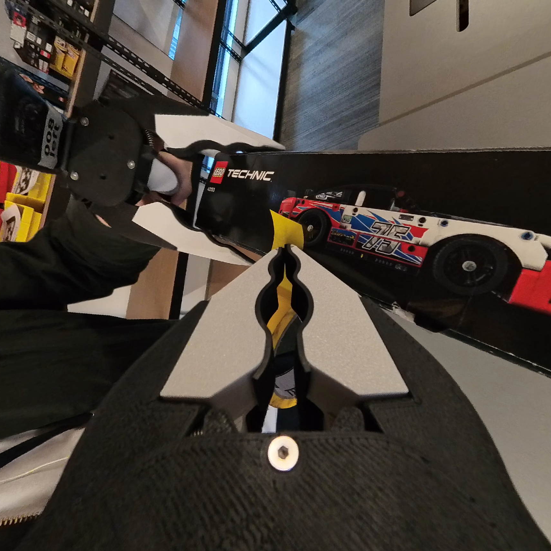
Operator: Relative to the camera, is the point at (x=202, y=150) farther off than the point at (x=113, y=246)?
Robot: Nope.
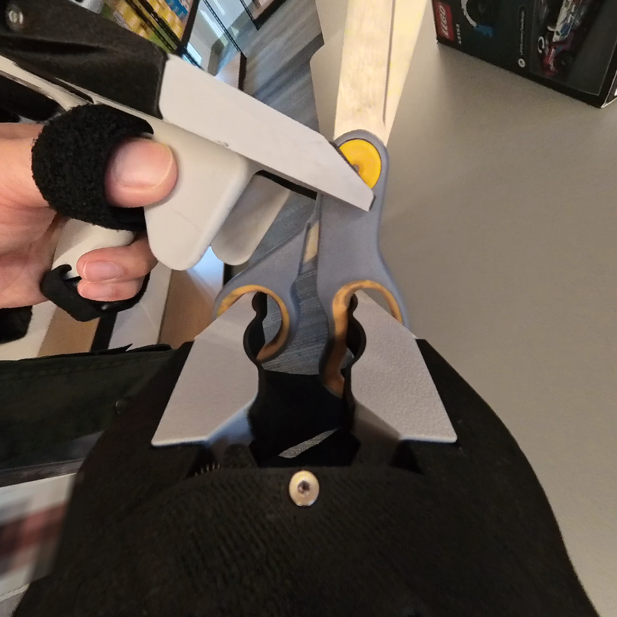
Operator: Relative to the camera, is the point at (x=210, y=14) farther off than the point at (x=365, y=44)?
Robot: Yep.
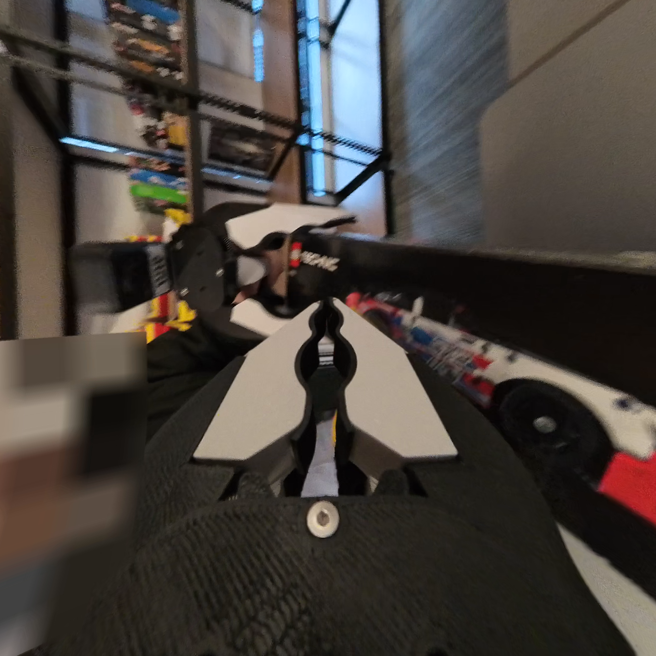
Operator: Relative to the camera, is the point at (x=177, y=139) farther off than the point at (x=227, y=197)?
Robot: Nope.
